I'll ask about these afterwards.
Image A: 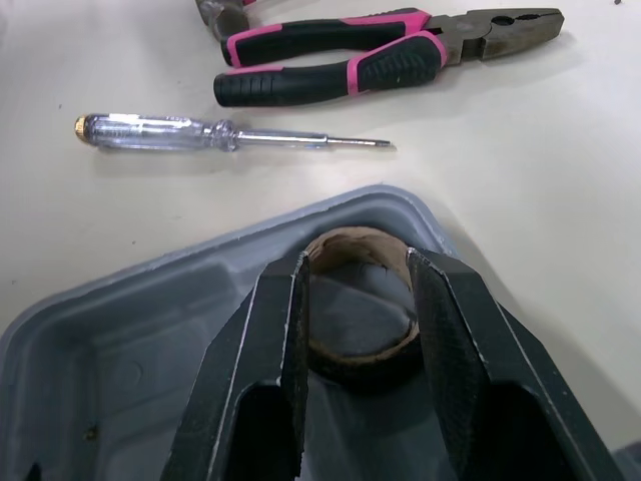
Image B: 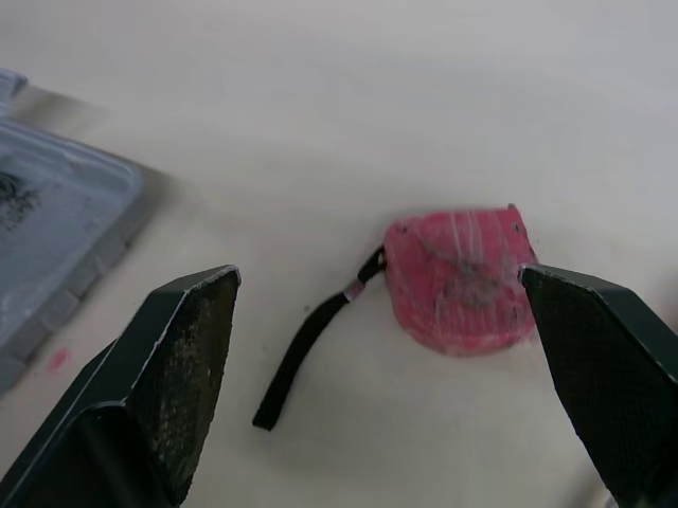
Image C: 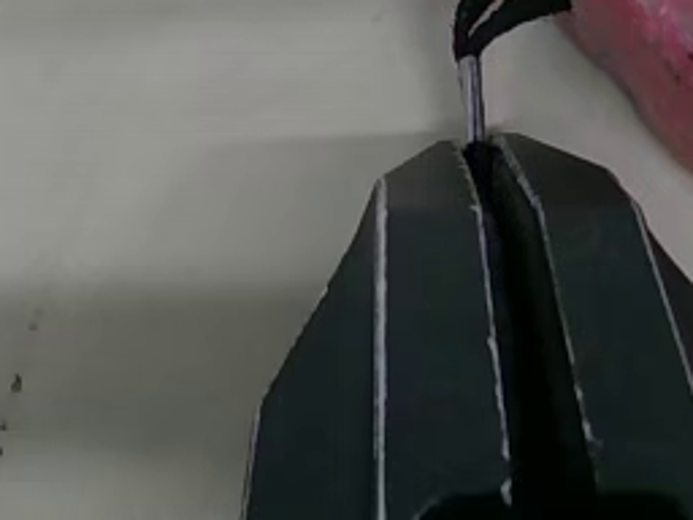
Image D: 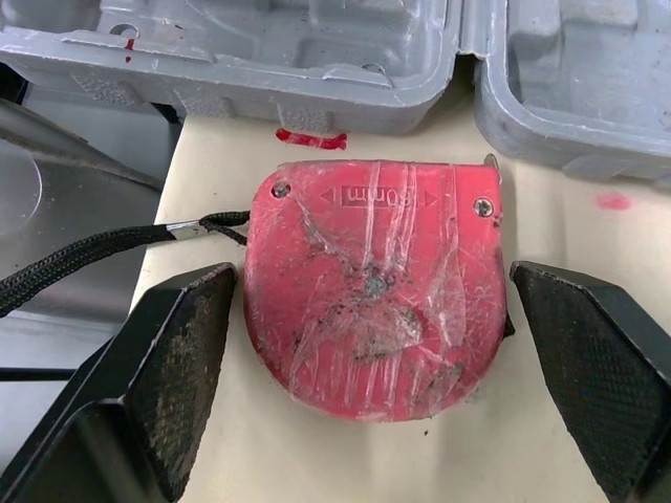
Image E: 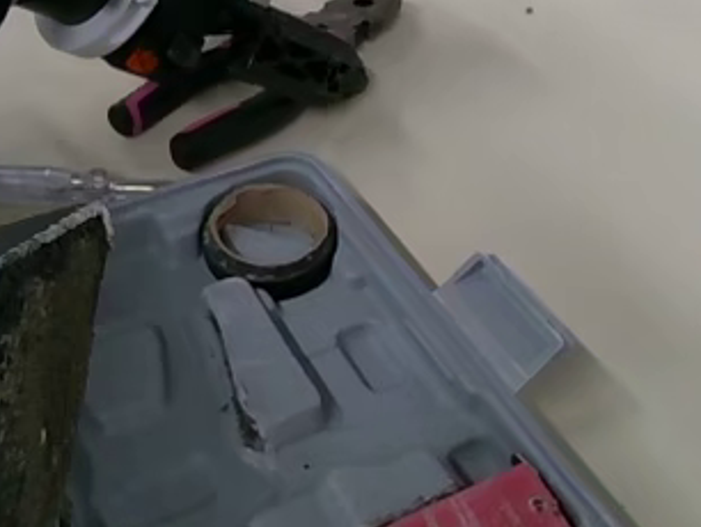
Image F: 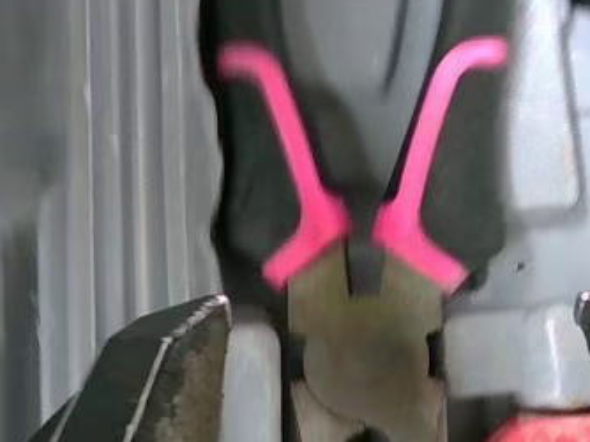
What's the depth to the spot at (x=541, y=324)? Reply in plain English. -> 0.133 meters or so.
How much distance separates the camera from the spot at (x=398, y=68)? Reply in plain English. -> 0.142 meters, roughly.
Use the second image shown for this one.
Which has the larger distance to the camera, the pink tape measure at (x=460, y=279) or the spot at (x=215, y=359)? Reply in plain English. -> The pink tape measure at (x=460, y=279), by depth.
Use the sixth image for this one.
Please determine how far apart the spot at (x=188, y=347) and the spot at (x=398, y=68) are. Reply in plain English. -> ~0.081 meters
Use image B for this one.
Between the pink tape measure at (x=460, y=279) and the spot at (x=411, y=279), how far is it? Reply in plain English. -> About 0.018 meters, straight-line.
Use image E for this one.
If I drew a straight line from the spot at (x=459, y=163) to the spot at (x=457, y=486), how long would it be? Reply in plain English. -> Around 0.148 meters, point to point.
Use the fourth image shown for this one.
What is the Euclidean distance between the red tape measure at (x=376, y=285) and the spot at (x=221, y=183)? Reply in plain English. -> They're about 0.049 meters apart.
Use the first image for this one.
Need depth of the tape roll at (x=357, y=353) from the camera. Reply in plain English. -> Somewhere near 0.106 meters.
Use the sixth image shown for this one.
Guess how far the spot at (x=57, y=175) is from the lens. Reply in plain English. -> It's about 0.130 meters away.
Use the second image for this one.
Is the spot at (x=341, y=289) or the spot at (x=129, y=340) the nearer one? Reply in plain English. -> That would be the spot at (x=129, y=340).
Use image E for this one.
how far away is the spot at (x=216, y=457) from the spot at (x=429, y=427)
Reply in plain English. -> Estimated: 0.056 meters.
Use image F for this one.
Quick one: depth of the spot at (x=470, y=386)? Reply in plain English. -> The depth is 0.130 meters.
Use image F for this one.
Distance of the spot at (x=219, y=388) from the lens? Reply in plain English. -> Approximately 0.104 meters.
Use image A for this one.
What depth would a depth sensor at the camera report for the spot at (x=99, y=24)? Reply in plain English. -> I'd estimate 0.229 meters.
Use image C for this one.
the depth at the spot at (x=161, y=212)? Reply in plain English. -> About 0.111 meters.
